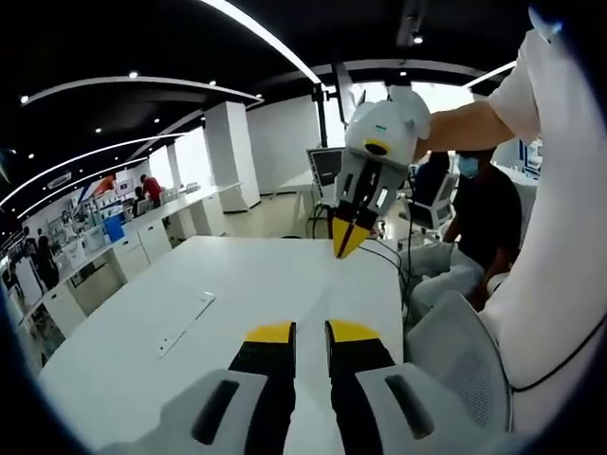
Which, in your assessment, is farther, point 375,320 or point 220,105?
point 220,105

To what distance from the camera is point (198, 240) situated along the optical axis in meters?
1.11

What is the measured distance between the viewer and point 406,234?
2286 millimetres

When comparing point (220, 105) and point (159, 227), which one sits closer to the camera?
point (159, 227)

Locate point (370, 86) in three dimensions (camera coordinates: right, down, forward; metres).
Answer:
(1.380, -3.185, 3.558)

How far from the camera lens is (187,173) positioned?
4.87 m

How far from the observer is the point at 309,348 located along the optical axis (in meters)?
0.40

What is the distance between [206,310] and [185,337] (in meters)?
0.13

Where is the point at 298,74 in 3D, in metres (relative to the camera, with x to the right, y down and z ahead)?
(-0.222, -3.107, 3.192)

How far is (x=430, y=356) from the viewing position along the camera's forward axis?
0.27 metres

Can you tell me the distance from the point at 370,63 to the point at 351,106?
3179 millimetres

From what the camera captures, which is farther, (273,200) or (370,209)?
(273,200)

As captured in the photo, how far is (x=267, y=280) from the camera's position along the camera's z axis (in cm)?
67.3

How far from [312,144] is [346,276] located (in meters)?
4.30

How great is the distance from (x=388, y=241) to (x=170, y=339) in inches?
34.80

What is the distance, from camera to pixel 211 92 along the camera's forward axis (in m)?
2.99

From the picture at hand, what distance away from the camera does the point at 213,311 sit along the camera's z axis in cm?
53.6

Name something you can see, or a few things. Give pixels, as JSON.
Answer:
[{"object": "flat cable-slot cover", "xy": [185, 322]}]
